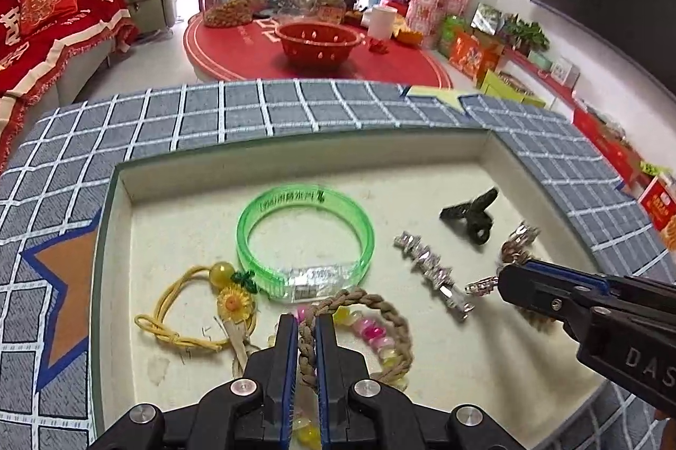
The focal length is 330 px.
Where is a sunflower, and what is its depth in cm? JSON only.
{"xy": [234, 304], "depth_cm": 14.9}
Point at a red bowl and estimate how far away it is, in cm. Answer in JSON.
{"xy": [311, 44], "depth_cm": 53.5}
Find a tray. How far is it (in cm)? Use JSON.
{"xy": [170, 216], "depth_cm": 19.0}
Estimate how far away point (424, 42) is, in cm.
203.8
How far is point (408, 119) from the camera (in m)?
0.291
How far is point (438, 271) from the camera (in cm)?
17.2
